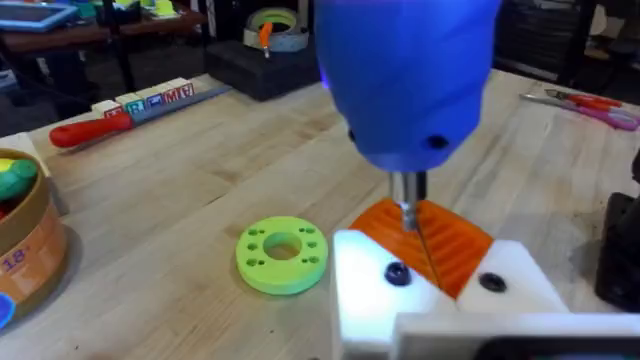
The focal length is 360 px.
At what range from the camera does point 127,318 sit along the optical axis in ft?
0.998

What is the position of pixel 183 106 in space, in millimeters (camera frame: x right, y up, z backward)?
(-225, 130, -612)

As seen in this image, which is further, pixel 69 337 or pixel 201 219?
pixel 201 219

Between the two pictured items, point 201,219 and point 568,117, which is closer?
point 201,219

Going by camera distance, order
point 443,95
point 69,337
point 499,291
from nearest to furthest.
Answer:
point 443,95 < point 499,291 < point 69,337

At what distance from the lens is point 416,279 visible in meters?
0.112

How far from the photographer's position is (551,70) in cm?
151.0

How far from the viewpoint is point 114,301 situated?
316 mm

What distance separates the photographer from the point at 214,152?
512 millimetres

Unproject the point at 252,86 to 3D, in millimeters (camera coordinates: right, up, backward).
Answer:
(-113, 169, -635)

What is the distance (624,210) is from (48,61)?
5.244 feet

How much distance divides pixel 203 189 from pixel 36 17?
1230mm

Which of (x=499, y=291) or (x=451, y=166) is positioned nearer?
(x=499, y=291)

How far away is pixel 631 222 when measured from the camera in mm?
380

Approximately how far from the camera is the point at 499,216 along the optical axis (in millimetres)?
437

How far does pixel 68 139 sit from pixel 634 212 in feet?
2.188

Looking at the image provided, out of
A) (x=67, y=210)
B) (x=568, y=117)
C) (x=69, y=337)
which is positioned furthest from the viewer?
(x=568, y=117)

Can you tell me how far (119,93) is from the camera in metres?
2.530

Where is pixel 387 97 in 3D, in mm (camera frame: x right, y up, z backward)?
(16, 20, -82)

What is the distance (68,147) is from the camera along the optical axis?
0.480 m

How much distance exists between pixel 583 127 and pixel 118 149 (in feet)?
2.487

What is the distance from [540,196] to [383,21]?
0.488m

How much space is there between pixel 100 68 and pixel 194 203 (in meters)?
3.053
